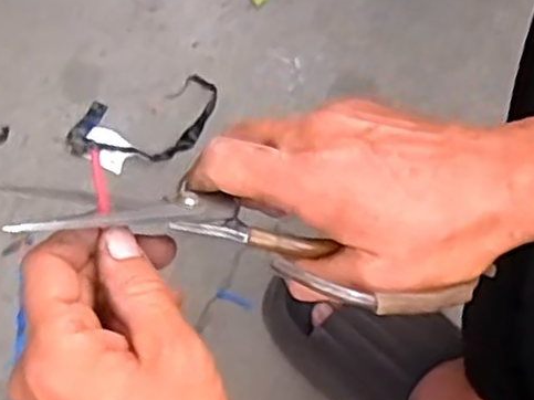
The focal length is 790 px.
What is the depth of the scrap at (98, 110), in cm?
75.8
